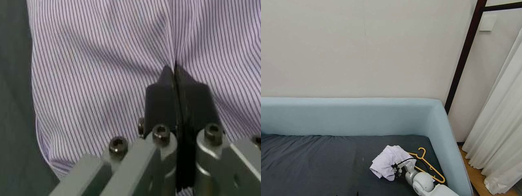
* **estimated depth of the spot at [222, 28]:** 0.138 meters.
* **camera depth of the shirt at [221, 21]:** 0.138 meters.
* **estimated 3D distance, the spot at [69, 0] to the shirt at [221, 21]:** 0.111 meters.
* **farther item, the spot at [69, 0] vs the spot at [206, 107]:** The spot at [69, 0].
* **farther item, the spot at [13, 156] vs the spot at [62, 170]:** The spot at [13, 156].
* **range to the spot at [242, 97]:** 0.128 meters.
